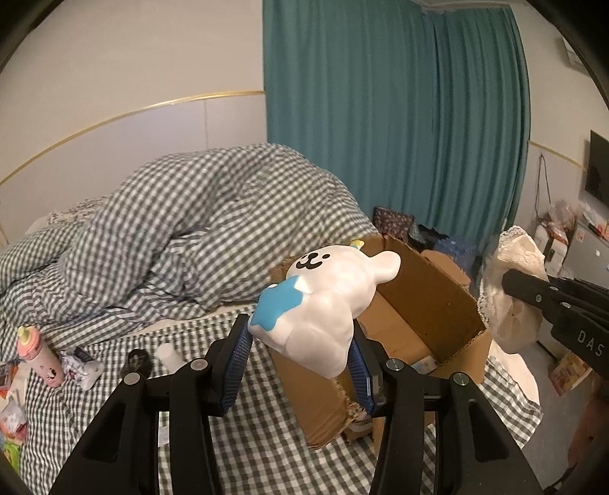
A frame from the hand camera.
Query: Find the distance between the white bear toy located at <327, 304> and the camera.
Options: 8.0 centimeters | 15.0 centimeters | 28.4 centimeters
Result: 8.0 centimeters
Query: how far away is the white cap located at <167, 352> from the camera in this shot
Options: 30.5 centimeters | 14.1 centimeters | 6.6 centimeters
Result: 30.5 centimeters
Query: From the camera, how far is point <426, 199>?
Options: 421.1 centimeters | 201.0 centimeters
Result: 201.0 centimeters
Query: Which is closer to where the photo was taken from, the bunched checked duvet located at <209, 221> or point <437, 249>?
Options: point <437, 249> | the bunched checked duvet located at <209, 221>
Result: the bunched checked duvet located at <209, 221>
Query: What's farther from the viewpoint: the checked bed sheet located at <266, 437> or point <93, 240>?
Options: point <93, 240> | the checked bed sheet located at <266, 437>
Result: point <93, 240>
